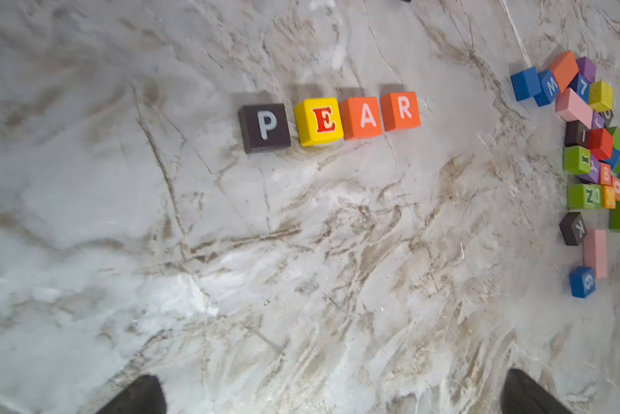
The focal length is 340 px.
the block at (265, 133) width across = 31 millimeters
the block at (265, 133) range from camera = 230 millimeters
